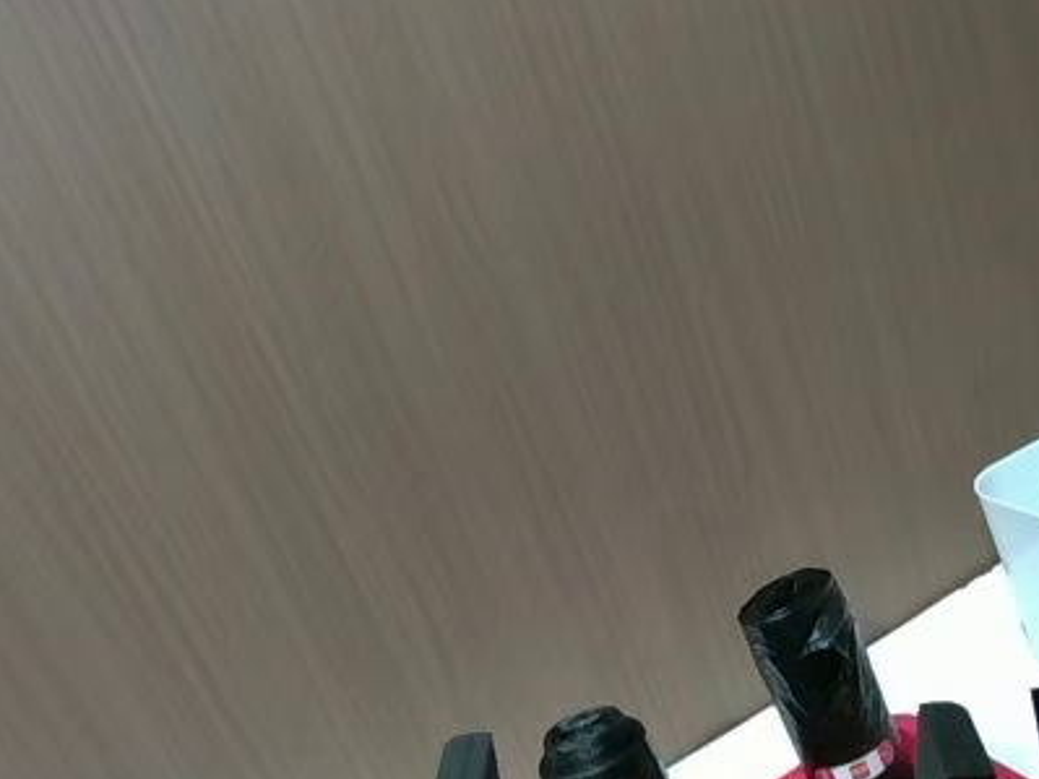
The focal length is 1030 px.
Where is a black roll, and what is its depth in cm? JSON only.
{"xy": [798, 618], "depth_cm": 39.8}
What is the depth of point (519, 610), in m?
0.56
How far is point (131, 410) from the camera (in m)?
0.46
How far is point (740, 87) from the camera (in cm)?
57.8
